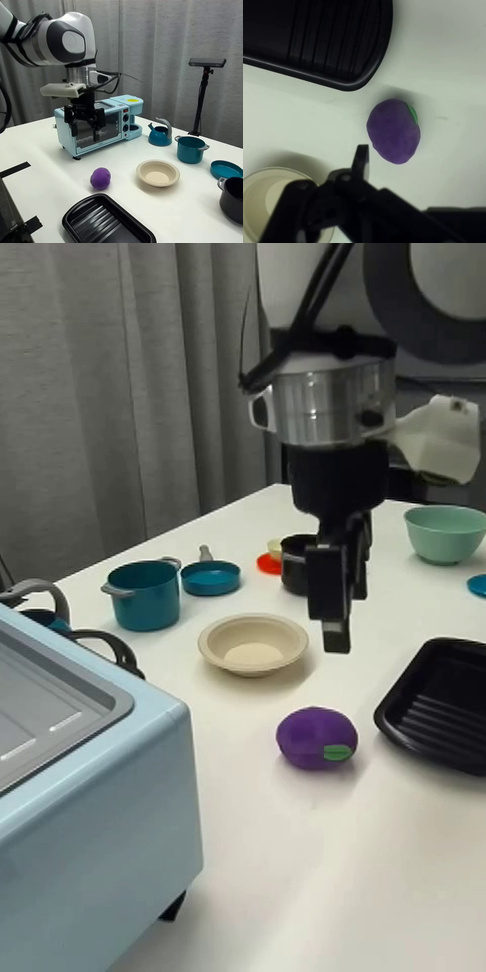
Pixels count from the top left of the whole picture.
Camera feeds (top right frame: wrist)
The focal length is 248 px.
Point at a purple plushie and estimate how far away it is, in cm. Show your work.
Position in the image: (393, 131)
Edge pixels: (387, 99), (400, 164)
Size in pixels = sqrt((400 - 387)^2 + (164 - 99)^2) = 66 px
Real size ≈ 8.6 cm
Depth = focal length * real size / size in pixels = 248 * 8.6 / 66 = 32.3 cm
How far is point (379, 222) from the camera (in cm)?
8.7
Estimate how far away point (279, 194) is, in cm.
40.0
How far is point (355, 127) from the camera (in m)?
0.37
